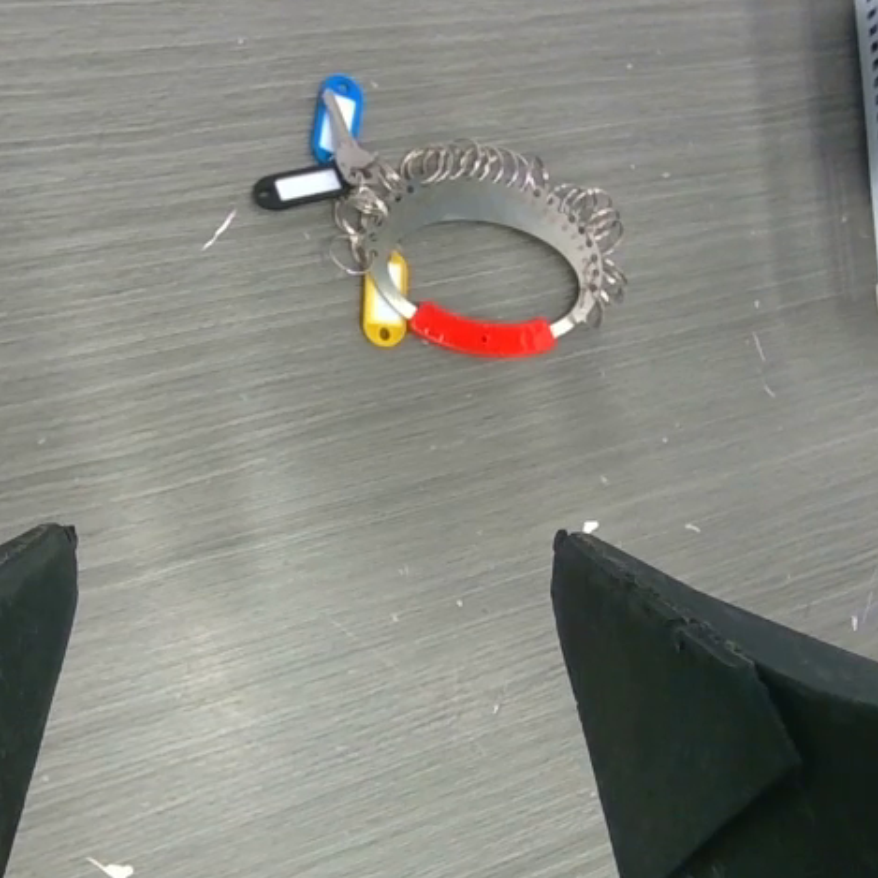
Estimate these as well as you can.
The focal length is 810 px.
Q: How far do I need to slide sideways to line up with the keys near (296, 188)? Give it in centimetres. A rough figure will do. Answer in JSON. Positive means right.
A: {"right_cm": -1}
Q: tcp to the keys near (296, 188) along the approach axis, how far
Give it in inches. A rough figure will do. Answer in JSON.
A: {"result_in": 10}
